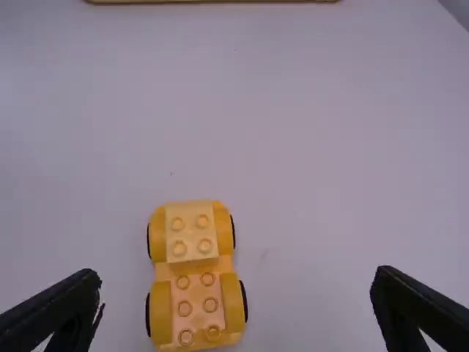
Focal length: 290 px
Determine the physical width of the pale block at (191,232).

The physical width of the pale block at (191,232) comes out to 3.1 centimetres.

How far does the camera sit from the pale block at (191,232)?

The pale block at (191,232) appears at a camera distance of 18.3 centimetres.

